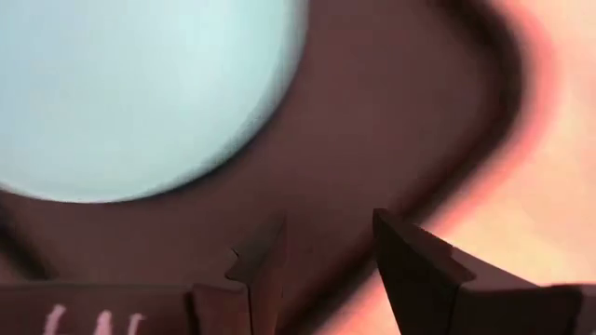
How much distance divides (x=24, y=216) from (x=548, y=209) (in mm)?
358

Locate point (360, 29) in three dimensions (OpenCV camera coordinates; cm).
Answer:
(4.4, -9.9, 21.3)

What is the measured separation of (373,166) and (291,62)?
0.300 feet

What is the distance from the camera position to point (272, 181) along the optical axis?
8.15 inches

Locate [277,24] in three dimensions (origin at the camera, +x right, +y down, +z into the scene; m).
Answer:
(-0.014, -0.094, 0.196)

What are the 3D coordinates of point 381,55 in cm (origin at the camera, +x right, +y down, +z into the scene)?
(5.8, -8.1, 21.3)

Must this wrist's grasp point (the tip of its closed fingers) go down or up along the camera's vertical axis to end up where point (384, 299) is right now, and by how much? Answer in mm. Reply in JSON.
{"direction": "down", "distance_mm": 70}

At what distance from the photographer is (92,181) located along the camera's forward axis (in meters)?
0.188

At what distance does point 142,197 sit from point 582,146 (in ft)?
1.009

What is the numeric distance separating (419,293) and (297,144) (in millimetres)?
147

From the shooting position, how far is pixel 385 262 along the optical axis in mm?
92

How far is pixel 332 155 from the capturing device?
0.687 feet

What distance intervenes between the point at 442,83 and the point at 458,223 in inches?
3.92

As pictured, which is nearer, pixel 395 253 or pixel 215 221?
pixel 395 253

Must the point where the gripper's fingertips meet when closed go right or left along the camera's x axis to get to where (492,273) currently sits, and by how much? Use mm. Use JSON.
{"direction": "right", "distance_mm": 29}

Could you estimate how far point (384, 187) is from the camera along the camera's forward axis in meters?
0.210

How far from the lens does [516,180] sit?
210mm

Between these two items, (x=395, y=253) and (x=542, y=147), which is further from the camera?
(x=542, y=147)

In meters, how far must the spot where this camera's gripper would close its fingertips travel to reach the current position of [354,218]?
0.104

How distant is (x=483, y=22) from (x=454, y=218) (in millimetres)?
141

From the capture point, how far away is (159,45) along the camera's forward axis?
201 millimetres

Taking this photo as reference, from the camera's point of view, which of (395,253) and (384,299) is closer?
(395,253)

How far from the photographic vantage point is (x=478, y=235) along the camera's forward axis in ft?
0.682

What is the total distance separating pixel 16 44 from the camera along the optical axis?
19.3 centimetres

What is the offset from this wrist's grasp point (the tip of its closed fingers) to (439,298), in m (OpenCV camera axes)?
(0.019, 0.009, -0.045)
